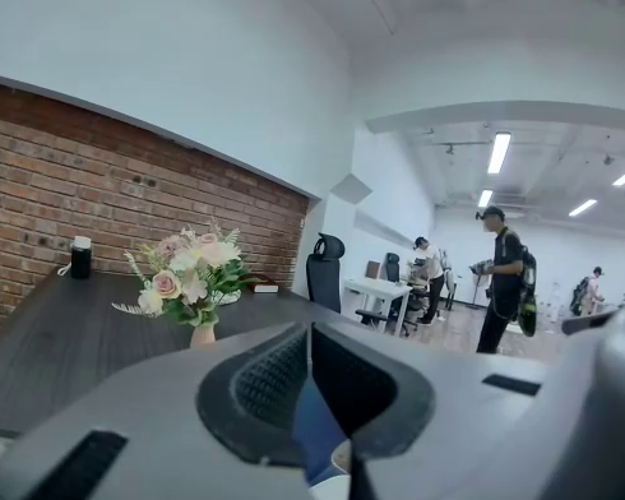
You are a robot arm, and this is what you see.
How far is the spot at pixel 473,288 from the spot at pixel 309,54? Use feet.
20.7
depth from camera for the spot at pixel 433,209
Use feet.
16.7
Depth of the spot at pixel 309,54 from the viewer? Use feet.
3.4
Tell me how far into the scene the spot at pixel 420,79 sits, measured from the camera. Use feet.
3.4
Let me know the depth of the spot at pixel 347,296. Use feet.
7.1
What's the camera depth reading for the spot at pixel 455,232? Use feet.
15.8
